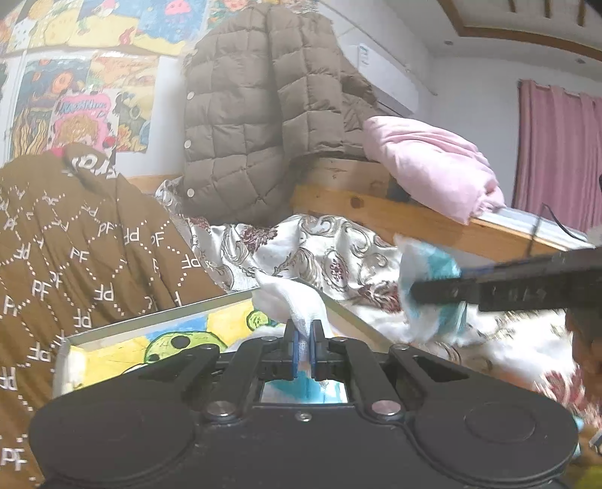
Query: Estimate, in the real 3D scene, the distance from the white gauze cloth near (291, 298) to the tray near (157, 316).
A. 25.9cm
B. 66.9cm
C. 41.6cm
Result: A
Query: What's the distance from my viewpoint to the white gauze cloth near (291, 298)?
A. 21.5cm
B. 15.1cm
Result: B
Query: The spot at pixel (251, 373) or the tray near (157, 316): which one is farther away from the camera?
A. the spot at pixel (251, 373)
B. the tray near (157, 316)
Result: B
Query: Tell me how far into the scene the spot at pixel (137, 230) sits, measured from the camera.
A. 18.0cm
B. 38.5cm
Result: B
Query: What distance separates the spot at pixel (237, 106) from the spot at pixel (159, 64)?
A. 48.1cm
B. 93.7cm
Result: A
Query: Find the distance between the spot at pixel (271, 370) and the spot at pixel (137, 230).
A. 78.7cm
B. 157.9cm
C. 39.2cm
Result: C
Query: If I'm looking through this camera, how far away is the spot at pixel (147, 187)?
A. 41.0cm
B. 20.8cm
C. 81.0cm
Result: C
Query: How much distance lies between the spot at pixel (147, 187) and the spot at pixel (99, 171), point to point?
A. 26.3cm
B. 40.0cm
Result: B
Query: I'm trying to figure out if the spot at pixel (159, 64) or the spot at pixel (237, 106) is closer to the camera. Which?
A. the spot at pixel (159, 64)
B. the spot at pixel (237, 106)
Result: B
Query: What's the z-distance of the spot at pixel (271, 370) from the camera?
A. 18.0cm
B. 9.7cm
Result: B
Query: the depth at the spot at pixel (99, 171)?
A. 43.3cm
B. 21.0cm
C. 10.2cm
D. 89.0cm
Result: A
